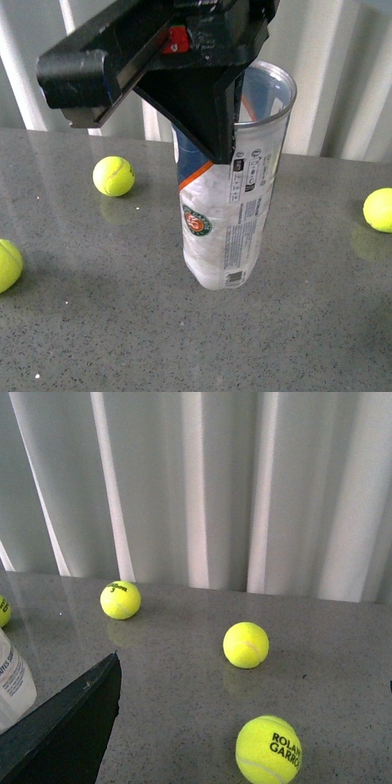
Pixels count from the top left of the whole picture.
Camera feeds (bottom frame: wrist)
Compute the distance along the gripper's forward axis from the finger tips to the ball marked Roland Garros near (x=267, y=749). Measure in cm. 10.9 centimeters
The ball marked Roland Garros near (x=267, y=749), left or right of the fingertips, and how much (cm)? Right by 3.1 centimeters
